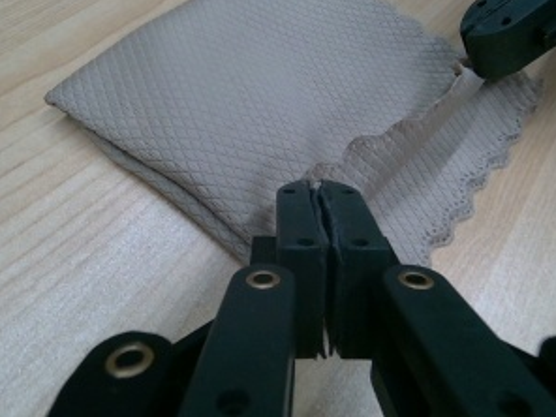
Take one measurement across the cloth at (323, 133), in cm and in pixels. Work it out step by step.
Physical size ≈ 12.0 cm
Edge pixels: (142, 28), (464, 215)
Size in pixels = √((464 − 142)² + (215 − 28)²) = 372 px
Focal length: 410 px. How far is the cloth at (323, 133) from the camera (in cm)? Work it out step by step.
Distance from the camera = focal length × physical size / size in pixels = 410 × 12.0 / 372 = 13.2 cm
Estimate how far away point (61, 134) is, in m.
0.131
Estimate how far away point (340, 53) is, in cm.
15.8
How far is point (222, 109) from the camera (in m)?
0.120
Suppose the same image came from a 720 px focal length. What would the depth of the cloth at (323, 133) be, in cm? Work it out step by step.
Distance from the camera = focal length × physical size / size in pixels = 720 × 12.0 / 372 = 23.2 cm
